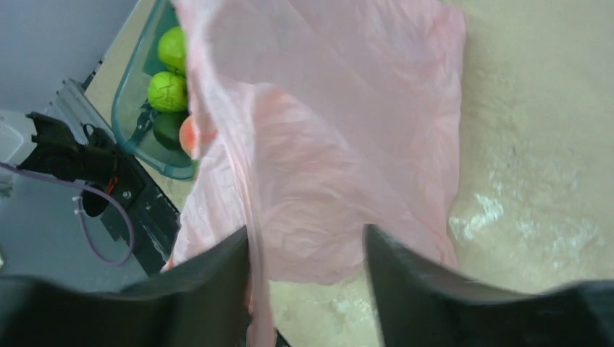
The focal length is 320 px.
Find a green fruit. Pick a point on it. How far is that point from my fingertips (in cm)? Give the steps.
Where the fingertips would meet: at (308, 233), depth ≈ 14.8 cm
Green fruit: at (167, 92), depth ≈ 48.4 cm
Forward = object depth − fingertip depth = 48.4 − 14.8 = 33.6 cm
Right of the fingertips ≈ -22.3 cm
Down from the fingertips ≈ -15.9 cm
Straight-line distance = √(forward² + right² + down²) = √(33.6² + (-22.3)² + (-15.9)²) = 43.3 cm
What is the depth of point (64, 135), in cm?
48.7
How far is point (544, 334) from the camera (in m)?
0.04
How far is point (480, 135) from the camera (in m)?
0.35
